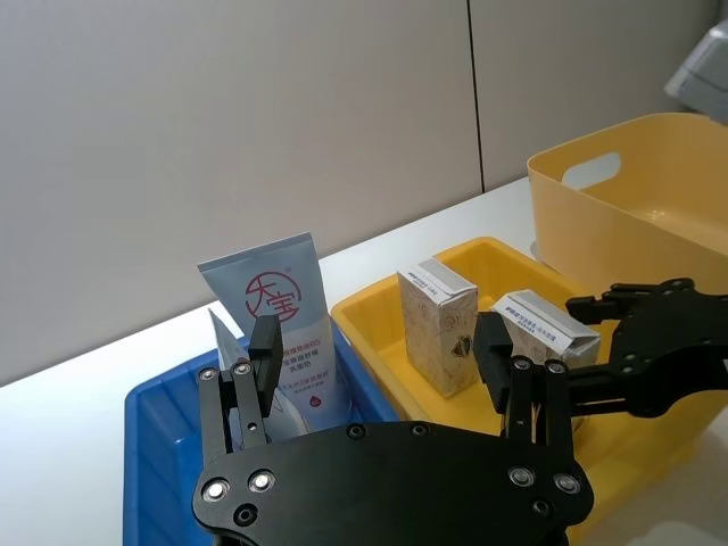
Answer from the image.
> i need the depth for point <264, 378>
15.7 centimeters.
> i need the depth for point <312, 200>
58.8 centimeters.
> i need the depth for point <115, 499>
36.6 centimeters.
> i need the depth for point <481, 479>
10.9 centimeters.
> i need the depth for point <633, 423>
32.2 centimeters.
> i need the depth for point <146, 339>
54.3 centimeters.
